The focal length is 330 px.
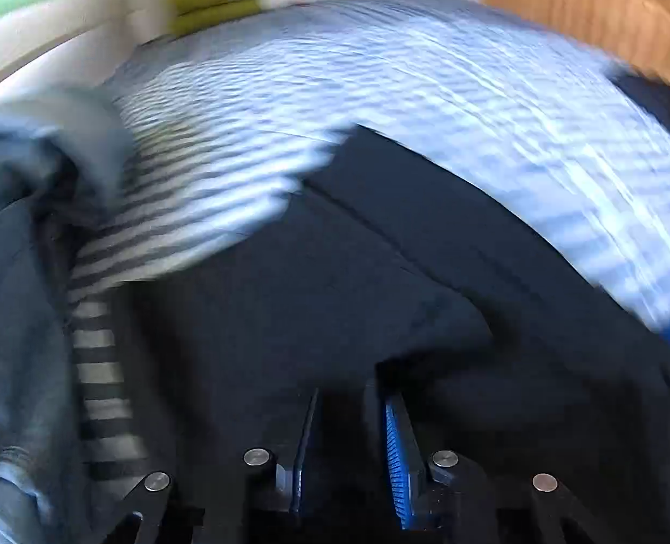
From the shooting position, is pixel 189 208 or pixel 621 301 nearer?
pixel 621 301

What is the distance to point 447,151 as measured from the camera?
0.762ft

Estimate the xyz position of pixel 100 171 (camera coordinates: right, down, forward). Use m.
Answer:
(-0.159, -0.072, 0.174)

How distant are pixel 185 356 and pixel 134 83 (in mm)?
876

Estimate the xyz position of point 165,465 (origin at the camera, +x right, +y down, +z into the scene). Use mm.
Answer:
(-80, 87, 118)

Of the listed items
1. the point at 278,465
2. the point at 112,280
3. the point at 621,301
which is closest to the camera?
the point at 278,465

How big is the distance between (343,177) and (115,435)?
0.21m

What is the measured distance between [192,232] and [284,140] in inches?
4.46

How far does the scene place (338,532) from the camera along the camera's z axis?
9.8cm

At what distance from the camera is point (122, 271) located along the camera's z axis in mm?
193

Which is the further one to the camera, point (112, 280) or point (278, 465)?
point (112, 280)

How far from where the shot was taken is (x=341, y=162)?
22.7cm

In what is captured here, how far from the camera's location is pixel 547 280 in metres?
0.15

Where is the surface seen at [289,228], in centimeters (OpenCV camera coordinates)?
(-2.7, -2.6, 19.4)

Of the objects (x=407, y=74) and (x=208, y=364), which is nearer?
(x=208, y=364)

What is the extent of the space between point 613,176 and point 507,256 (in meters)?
0.18

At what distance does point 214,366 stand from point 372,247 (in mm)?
103

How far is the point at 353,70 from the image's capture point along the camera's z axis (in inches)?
14.06

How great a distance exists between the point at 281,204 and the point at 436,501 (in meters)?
0.19

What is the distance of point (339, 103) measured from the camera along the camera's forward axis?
0.973 feet

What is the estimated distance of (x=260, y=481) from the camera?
6.2cm

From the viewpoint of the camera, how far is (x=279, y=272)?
17.6 centimetres

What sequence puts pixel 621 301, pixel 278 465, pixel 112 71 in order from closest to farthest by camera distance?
pixel 278 465 → pixel 621 301 → pixel 112 71
